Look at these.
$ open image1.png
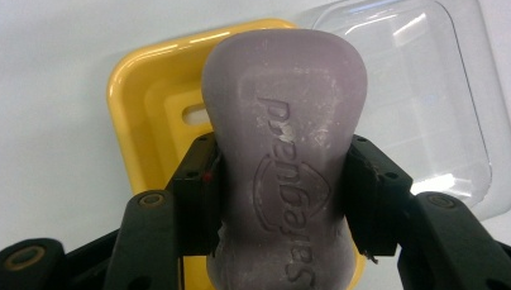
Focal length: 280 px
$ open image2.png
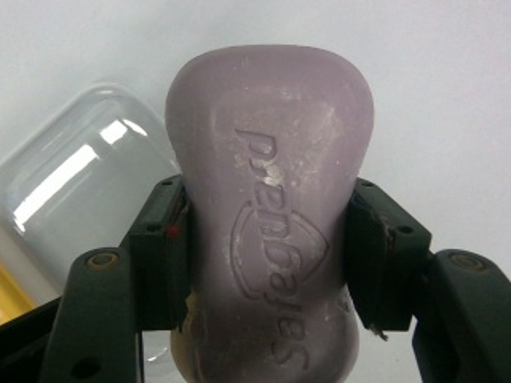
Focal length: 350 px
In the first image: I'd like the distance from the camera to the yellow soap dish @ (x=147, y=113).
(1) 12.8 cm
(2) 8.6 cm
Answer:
(1) 12.8 cm
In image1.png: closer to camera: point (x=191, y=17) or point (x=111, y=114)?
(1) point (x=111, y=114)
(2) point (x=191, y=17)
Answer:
(1) point (x=111, y=114)
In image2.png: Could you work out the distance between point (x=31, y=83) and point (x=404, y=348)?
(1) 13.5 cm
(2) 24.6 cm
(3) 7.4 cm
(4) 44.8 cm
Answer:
(2) 24.6 cm
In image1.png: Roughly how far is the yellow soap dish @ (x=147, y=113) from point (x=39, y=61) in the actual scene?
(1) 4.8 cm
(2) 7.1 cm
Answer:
(2) 7.1 cm
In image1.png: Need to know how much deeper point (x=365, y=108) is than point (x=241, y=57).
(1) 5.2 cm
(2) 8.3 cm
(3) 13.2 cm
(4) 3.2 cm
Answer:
(2) 8.3 cm
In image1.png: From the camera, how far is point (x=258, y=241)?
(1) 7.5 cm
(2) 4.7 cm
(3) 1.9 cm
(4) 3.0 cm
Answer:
(1) 7.5 cm
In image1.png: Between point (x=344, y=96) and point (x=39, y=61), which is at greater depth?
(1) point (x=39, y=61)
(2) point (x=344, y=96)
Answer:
(1) point (x=39, y=61)
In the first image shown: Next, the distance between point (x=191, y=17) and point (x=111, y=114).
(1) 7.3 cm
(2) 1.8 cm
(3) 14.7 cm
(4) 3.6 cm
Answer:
(1) 7.3 cm
